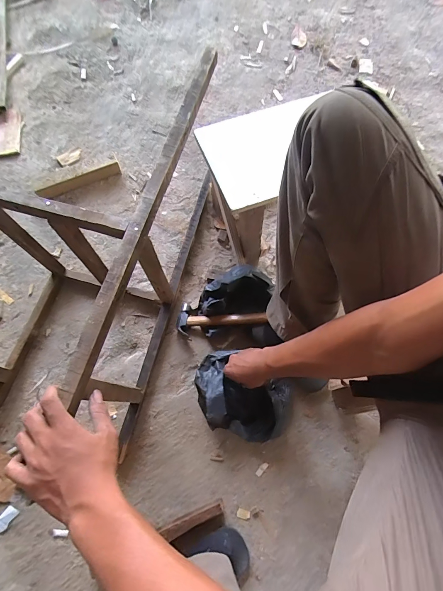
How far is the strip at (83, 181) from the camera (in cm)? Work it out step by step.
Opposite edges: (34, 193), (118, 162)
True span: about 25.0 cm
Apparent span = sqrt((118 - 34)^2 + (193 - 162)^2) = 90 px
Focal length: about 310 px
Distance = focal length * true span / apparent span = 310 * 25.0 / 90 = 86.1 cm
